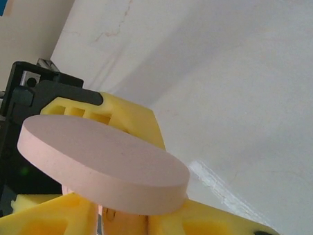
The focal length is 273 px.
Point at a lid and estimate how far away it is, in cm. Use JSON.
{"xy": [102, 162], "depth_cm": 7.6}
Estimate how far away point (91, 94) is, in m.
0.138
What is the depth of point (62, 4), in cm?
69.3
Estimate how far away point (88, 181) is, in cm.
7.0
